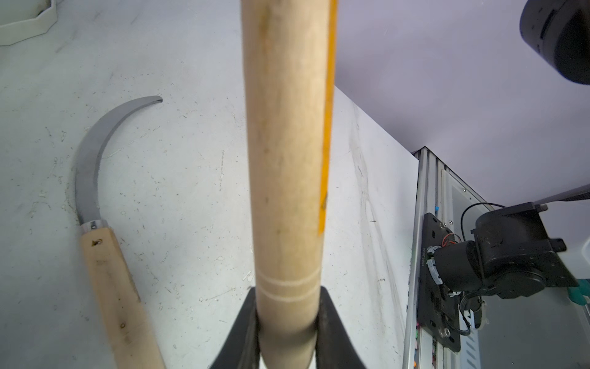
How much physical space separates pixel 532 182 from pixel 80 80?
88.3 cm

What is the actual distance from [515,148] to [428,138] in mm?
178

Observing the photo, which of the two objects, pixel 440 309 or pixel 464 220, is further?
pixel 464 220

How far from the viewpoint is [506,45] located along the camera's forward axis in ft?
1.24

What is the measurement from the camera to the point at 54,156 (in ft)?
0.62

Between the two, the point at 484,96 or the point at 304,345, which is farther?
the point at 484,96

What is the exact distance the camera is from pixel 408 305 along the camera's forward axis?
29.7 centimetres

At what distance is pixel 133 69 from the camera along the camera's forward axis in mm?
263

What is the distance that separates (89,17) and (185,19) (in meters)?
0.13

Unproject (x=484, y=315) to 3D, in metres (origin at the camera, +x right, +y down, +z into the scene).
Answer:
(0.336, 0.218, 0.358)

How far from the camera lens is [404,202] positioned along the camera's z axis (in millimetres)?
401

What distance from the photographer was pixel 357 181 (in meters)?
0.36

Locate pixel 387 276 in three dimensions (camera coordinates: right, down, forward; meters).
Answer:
(0.141, 0.129, 0.300)

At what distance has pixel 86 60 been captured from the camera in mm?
241

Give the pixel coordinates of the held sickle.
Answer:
(284, 160)

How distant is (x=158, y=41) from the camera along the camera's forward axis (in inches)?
11.93

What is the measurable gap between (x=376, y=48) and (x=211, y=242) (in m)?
0.49

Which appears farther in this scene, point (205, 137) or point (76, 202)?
point (205, 137)
